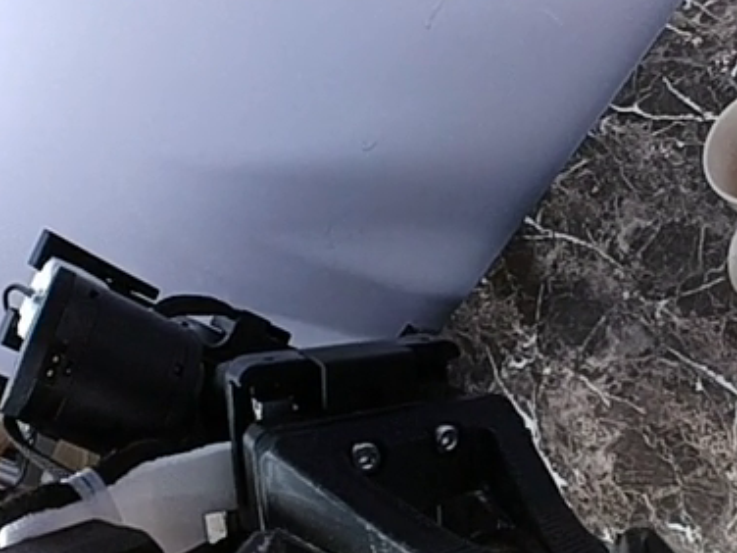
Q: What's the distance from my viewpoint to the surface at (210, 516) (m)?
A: ~0.160 metres
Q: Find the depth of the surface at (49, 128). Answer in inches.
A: ~23.3 inches
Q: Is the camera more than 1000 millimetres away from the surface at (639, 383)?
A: no
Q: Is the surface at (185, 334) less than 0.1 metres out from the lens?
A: no
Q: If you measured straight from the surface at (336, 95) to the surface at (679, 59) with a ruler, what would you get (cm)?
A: ~37.0 centimetres
